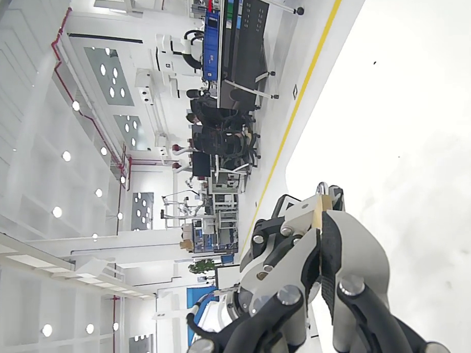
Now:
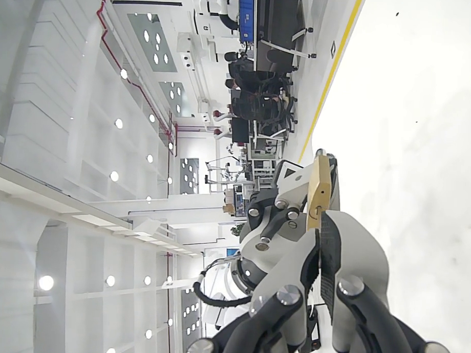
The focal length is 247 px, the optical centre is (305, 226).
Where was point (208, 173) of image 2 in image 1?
[164, 207]
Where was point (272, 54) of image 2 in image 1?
[235, 94]
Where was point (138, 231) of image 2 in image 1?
[82, 272]
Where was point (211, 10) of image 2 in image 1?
[174, 49]
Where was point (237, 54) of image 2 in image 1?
[200, 91]
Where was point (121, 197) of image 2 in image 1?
[63, 234]
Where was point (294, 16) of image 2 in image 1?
[257, 60]
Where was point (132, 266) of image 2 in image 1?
[73, 312]
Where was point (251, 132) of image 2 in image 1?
[212, 166]
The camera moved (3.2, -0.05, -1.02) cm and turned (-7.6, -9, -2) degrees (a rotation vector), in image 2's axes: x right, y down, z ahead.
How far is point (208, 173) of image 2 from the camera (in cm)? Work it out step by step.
Match in image 1: (164, 207)
Lens distortion: small
Without the rotation = (164, 207) rotated by (7.6, 9, 2) degrees = (211, 172)
Disparity in x = 211 − 208 = 3 px, too small to triangulate
Depth by eye ≈ 597.7 cm
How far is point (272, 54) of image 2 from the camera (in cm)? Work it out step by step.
Match in image 1: (235, 94)
Lens distortion: small
Without the rotation = (235, 94) rotated by (7.6, 9, 2) degrees = (277, 52)
Disparity in x = 277 − 272 = 5 px, too small to triangulate
Depth by eye ≈ 306.4 cm
